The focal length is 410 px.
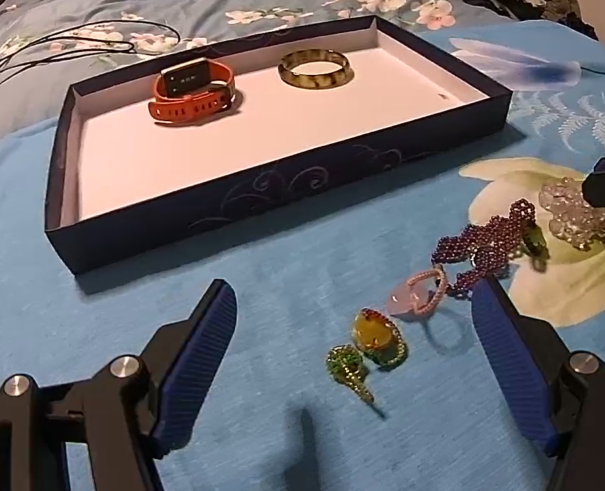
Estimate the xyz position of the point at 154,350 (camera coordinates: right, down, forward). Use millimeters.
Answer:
(-35, 25, 89)

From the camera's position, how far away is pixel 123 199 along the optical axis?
23.3 cm

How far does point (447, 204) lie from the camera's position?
0.215m

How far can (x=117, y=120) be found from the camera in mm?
295

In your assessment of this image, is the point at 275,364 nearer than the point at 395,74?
Yes

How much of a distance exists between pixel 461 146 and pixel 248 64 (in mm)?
201

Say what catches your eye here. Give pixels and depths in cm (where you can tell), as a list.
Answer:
- bangle (316, 69)
- pink ring (422, 293)
- orange watch (193, 93)
- purple beads (485, 245): 19.1 cm
- shallow dark box (286, 179): 21.0 cm
- yellow pendant (379, 334): 15.8 cm

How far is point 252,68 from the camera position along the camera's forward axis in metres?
0.338

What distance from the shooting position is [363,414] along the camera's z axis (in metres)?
0.144

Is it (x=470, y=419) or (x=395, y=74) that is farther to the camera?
(x=395, y=74)

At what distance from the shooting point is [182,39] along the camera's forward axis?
749 mm

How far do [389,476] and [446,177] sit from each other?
0.171 meters

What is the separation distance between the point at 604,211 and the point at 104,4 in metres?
1.084

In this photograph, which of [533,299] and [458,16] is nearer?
[533,299]

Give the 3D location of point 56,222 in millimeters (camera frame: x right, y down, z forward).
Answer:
(-129, -6, 186)

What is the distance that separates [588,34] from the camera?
3.805 ft

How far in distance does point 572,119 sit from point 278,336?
284mm

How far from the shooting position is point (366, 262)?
19.4cm
